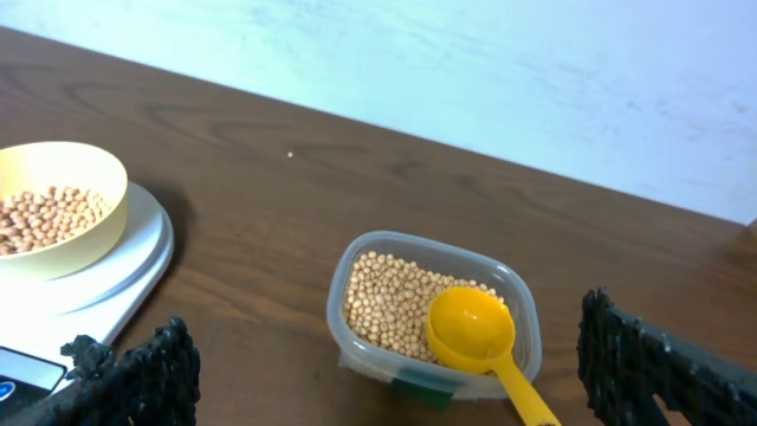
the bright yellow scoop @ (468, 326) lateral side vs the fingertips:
right
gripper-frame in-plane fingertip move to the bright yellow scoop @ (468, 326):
7.0 cm to the right, 12.8 cm down
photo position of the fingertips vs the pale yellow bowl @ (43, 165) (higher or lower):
lower
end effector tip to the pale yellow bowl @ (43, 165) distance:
35.3 cm
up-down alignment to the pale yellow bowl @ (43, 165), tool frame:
2.4 cm down
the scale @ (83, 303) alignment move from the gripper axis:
21.2 cm to the left, 10.4 cm down
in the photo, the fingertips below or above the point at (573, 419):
above
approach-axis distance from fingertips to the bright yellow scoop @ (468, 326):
15.6 cm
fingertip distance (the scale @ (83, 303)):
27.9 cm
